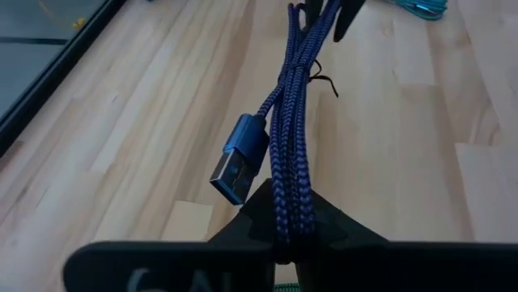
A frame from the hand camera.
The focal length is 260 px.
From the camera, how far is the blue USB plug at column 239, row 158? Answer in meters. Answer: 0.10
